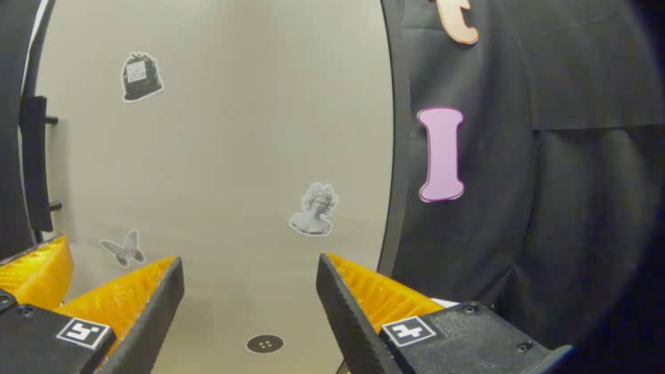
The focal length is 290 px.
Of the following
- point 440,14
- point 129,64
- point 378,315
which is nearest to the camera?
point 378,315

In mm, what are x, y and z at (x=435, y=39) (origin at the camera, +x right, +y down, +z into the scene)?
(384, -517, 790)

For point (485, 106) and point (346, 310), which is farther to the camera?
point (485, 106)

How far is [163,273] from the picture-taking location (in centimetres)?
11.7

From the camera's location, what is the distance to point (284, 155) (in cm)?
22.5

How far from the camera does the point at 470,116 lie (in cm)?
82.3

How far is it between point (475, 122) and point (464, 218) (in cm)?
33.9

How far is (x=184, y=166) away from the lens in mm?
217

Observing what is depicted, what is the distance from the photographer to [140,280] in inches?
4.07

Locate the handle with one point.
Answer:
[33, 161]

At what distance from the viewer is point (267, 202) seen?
23.1 centimetres

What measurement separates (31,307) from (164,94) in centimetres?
21.9

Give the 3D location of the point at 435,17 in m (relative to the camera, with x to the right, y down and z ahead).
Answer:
(0.411, -0.617, 0.778)

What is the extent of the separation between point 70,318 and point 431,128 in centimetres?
88.9

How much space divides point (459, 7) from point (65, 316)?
1194mm

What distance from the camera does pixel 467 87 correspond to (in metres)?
0.813

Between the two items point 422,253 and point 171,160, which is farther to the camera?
point 422,253

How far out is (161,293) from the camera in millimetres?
103
